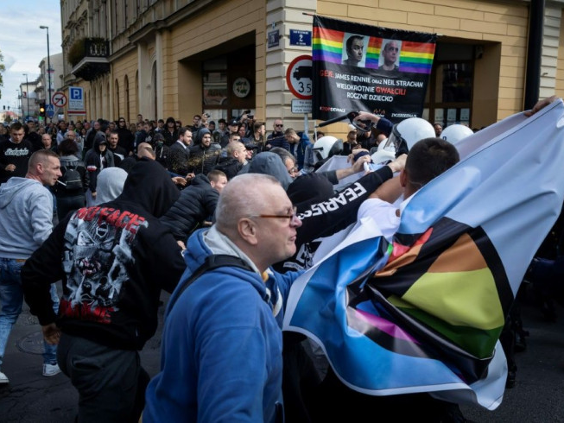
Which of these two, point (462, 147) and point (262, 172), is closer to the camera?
point (462, 147)

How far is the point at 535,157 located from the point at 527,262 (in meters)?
0.46

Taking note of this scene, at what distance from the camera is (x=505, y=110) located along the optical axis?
16.1m

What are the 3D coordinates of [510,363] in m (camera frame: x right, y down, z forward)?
(1.76, 1.18, 4.32)

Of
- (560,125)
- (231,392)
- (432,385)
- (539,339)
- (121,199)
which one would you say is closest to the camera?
(231,392)

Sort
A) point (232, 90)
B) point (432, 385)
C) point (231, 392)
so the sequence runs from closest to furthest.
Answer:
point (231, 392) → point (432, 385) → point (232, 90)

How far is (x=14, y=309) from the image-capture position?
4.30m

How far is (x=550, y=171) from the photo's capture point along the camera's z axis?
2363mm

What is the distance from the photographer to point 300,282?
7.38 ft

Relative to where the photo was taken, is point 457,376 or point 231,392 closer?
point 231,392

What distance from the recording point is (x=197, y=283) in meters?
1.67

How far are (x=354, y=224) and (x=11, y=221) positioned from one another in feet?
9.36

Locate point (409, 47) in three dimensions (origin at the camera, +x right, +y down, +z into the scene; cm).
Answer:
(279, -358, 1221)

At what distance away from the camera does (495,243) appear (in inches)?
87.6

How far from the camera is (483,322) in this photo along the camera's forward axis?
214 cm

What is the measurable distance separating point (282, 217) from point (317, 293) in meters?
0.51

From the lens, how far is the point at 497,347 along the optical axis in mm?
2307

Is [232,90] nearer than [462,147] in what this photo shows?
No

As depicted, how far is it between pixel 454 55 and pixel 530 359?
13785mm

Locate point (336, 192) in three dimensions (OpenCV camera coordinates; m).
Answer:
(0.31, -0.11, 3.19)

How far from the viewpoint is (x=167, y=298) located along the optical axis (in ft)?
22.0

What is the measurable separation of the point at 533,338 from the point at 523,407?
5.26 feet

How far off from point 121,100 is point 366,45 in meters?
21.6
